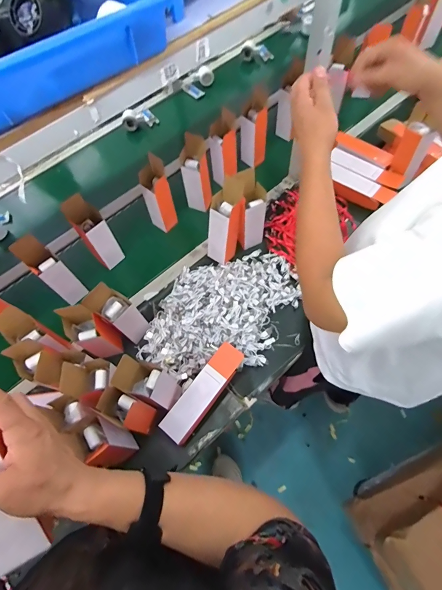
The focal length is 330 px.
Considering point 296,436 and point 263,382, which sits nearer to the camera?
point 263,382

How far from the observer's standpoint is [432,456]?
104.2cm

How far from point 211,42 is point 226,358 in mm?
635

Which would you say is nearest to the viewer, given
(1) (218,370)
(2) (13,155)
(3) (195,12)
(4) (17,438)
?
(4) (17,438)

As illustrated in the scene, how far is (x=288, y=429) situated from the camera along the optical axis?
144.9 cm

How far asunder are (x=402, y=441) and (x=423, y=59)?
1.273 meters

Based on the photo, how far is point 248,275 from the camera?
92.3cm

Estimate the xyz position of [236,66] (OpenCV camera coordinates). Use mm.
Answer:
(66, -982, 1413)

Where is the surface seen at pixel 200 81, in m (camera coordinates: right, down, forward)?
(-0.084, -0.875, 1.348)

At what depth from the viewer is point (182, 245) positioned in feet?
4.019

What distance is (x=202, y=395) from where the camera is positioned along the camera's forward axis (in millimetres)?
750

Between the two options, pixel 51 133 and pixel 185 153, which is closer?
pixel 51 133

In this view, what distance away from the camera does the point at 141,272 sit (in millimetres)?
1249

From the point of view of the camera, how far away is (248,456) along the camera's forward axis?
1431mm

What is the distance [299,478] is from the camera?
1343 mm

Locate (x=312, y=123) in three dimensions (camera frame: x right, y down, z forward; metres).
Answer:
(0.144, -0.269, 0.514)

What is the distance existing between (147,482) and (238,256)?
722mm

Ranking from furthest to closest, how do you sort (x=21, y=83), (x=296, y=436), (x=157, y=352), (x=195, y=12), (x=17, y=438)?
1. (x=296, y=436)
2. (x=157, y=352)
3. (x=195, y=12)
4. (x=21, y=83)
5. (x=17, y=438)

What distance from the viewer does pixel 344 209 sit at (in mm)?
1025

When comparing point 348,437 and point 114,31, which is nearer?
point 114,31

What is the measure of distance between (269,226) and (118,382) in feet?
2.100

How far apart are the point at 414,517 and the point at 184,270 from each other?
88.5 centimetres

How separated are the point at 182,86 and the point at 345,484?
181.2 cm
